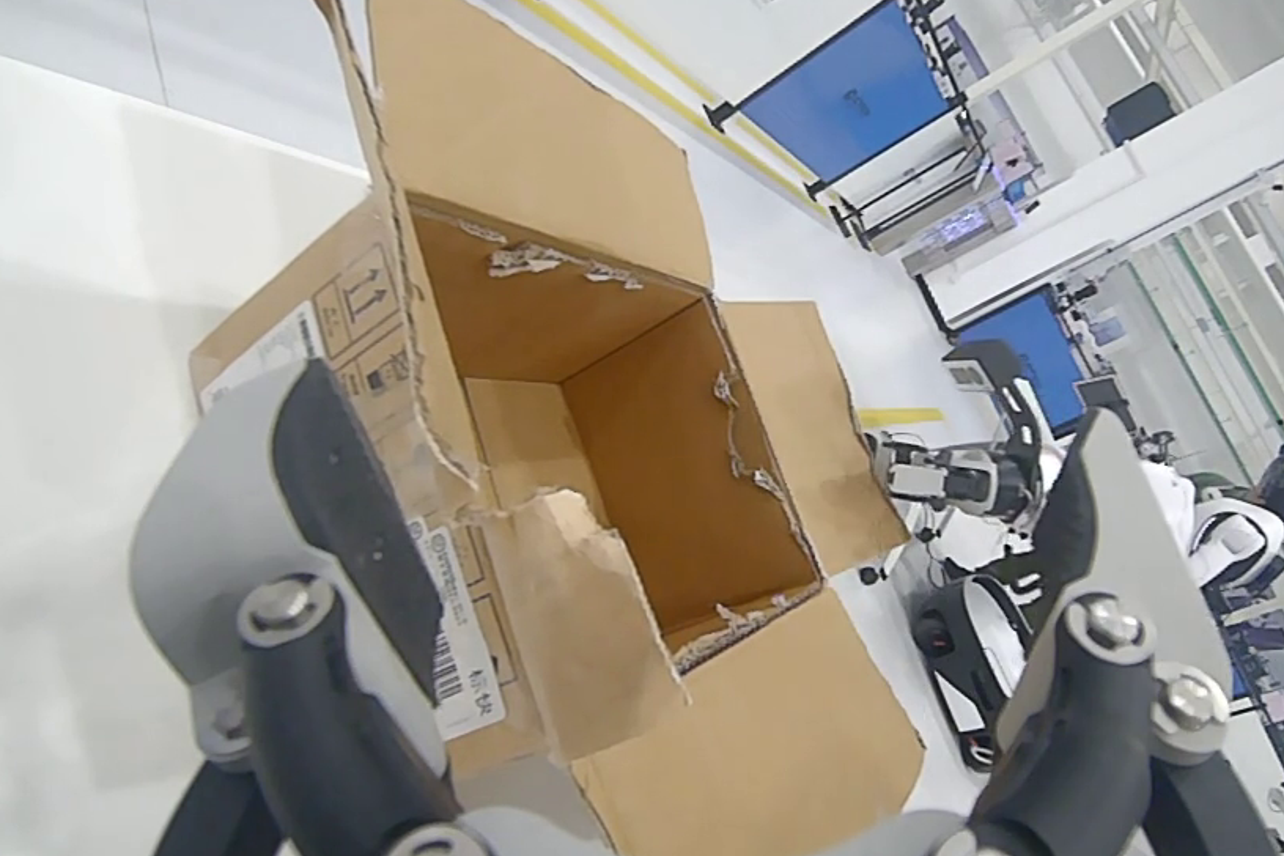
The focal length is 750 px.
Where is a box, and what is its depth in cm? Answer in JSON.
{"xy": [630, 471], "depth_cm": 59.8}
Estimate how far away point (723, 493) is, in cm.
55.9
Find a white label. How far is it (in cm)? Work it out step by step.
Position in the image: (469, 691)
Edges: (445, 529), (473, 730)
Apparent size = √((473 − 445)² + (730 − 529)²) = 203 px
True size ≈ 7.5 cm
Distance = focal length × true size / apparent size = 750 × 7.5 / 203 = 27.7 cm
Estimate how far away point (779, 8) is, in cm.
317.2
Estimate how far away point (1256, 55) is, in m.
6.23
